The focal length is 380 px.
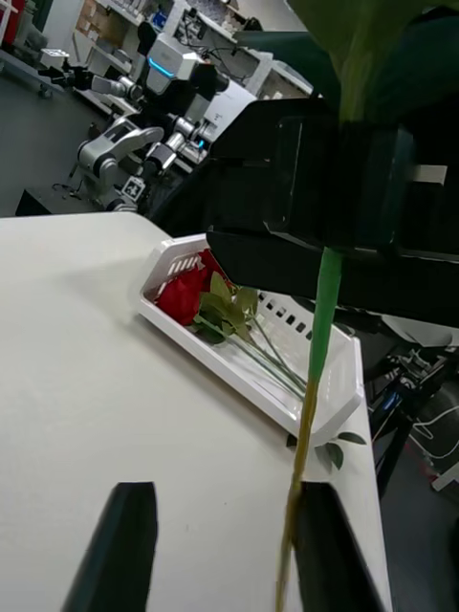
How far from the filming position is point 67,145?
12.571ft

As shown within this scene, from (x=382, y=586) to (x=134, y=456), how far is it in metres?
0.33

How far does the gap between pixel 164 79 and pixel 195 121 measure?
243mm

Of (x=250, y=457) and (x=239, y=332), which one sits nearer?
(x=250, y=457)

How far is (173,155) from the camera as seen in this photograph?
1.91 m

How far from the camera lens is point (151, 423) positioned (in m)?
0.43

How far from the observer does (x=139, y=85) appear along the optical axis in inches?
78.35

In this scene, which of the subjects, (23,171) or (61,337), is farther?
(23,171)

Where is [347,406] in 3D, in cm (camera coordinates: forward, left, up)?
(52.2, -16.8, -14.0)

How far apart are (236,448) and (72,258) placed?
398mm

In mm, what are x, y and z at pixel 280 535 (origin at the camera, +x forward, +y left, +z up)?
(406, -58, -250)

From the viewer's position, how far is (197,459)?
426 mm

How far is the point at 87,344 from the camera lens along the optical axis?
47.4cm

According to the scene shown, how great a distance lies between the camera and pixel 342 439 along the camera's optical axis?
598mm

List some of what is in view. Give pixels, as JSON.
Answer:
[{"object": "stem", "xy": [304, 440]}]

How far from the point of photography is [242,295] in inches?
25.80

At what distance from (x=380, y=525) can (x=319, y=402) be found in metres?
0.20

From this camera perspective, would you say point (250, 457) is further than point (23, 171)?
No
